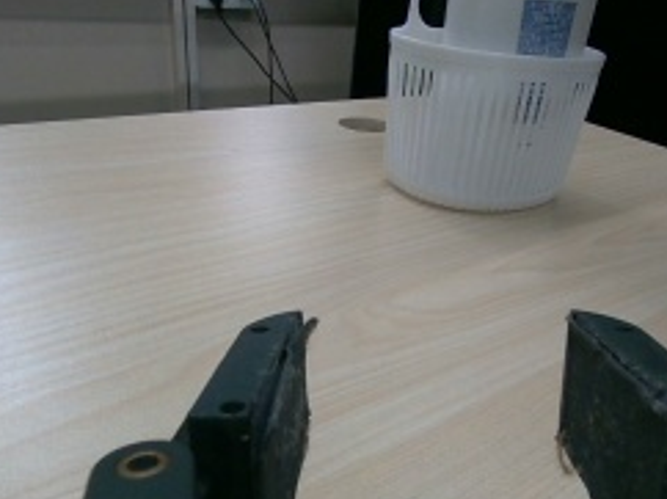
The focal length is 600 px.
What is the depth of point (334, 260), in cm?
30.6
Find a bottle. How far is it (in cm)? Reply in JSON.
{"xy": [516, 17], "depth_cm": 33.3}
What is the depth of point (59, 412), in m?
0.195
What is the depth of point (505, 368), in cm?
24.3
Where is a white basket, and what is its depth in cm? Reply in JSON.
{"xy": [489, 108], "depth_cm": 34.0}
